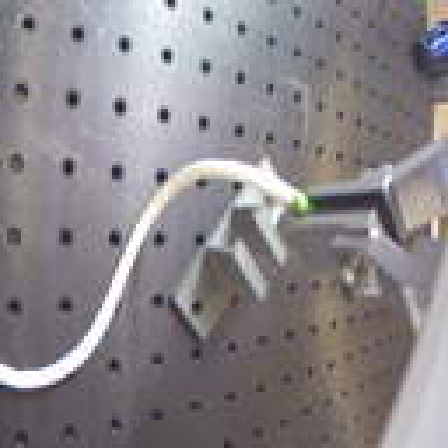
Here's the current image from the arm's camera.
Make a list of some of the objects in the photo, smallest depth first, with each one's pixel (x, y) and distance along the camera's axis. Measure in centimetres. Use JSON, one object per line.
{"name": "gray metal bracket", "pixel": [225, 267], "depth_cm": 19.4}
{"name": "blue object", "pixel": [435, 43], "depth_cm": 34.2}

